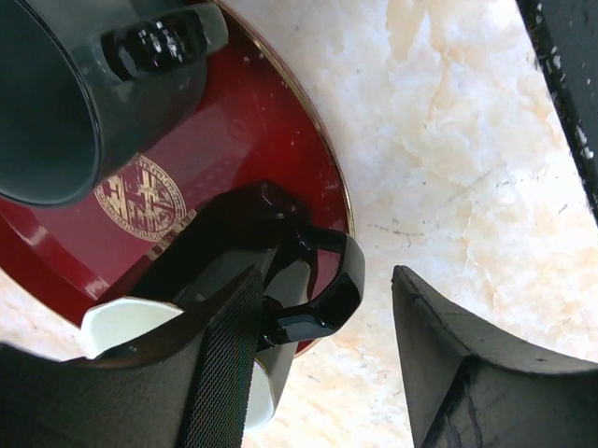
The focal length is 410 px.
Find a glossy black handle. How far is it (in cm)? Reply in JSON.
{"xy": [162, 44], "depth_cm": 12.6}
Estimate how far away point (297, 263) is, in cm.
19.2
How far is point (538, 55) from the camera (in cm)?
16.8
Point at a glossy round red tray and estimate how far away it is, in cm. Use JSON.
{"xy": [68, 251], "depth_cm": 32.4}
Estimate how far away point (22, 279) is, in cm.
32.6
